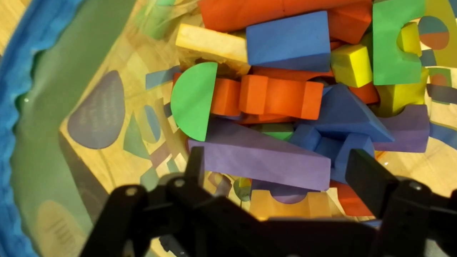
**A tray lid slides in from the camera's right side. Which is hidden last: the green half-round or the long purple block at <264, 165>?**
the green half-round

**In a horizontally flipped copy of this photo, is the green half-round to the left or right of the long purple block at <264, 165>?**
right

